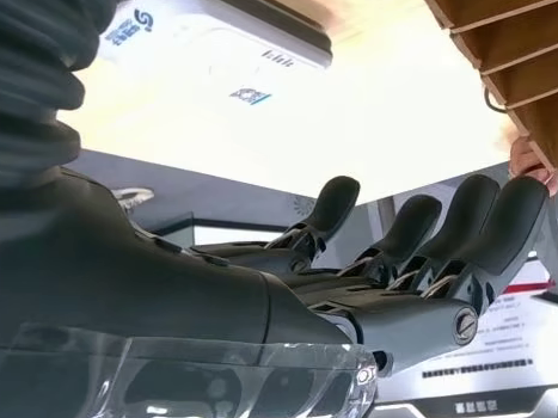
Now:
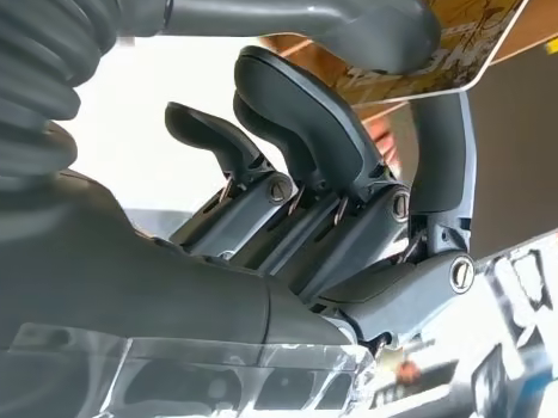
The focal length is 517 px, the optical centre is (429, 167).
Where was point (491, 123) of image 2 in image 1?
out of view
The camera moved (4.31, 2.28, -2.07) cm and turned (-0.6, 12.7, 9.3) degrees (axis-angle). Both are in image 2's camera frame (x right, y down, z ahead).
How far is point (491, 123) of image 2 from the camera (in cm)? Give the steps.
In image 1: out of view, so can't triangulate
Estimated depth ≈ 39.2 cm
